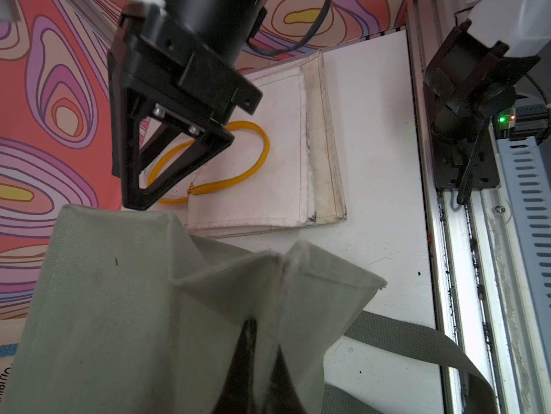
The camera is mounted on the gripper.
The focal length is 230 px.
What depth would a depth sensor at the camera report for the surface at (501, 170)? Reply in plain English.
The camera sees the surface at (501, 170) at a depth of 0.35m.
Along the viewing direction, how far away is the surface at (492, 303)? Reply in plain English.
The camera sees the surface at (492, 303) at a depth of 0.31m.
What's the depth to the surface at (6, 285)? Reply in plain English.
The camera's distance to the surface at (6, 285) comes out to 0.43m.
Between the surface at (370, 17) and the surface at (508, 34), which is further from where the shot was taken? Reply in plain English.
Given the surface at (508, 34) and the surface at (370, 17), the farther one from the lens is the surface at (370, 17).
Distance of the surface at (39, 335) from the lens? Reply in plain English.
The surface at (39, 335) is at a depth of 0.13m.
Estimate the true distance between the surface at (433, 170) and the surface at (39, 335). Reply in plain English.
The Euclidean distance from the surface at (433, 170) to the surface at (39, 335) measures 0.48m.
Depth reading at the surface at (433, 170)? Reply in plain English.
Looking through the camera, the surface at (433, 170) is about 0.38m away.
